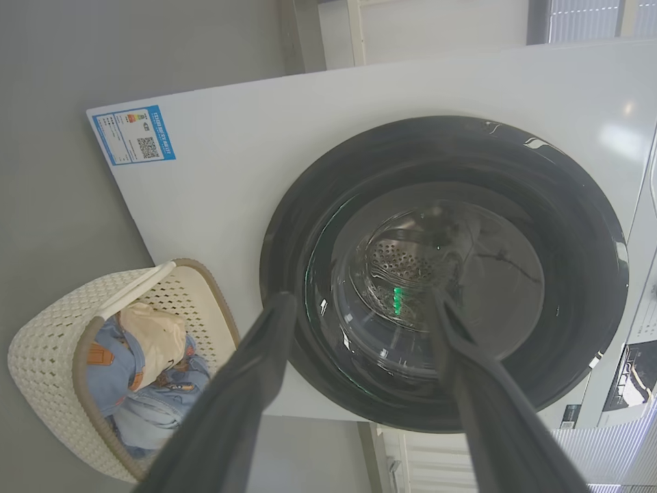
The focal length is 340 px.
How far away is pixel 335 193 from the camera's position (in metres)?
0.410

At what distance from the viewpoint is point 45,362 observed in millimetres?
351

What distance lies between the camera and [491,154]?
1.146 feet

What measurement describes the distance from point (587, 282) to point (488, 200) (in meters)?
0.157

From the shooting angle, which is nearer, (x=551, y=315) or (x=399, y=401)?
(x=551, y=315)

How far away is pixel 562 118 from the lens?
335mm

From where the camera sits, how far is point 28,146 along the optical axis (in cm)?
43.2

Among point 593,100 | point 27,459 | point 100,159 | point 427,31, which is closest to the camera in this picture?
point 593,100

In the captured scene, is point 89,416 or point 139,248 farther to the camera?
point 139,248

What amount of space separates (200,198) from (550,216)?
1.481 feet

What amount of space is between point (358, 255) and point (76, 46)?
48.1cm

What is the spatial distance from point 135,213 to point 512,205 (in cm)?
52.4

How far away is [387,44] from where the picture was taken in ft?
3.963

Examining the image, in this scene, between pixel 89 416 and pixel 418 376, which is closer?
pixel 89 416

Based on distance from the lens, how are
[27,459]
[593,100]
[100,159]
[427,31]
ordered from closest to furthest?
[593,100] → [27,459] → [100,159] → [427,31]

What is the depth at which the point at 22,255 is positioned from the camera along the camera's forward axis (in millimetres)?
416

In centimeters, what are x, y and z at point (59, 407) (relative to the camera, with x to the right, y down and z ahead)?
(-27.5, 16.4, 35.8)

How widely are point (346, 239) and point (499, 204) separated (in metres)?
0.203

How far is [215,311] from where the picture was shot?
550mm

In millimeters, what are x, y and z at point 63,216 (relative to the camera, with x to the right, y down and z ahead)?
(-337, -38, 465)

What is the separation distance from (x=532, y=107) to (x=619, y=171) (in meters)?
0.128

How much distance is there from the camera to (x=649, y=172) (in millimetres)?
335

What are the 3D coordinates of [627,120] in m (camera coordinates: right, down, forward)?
(0.318, -0.136, 0.319)
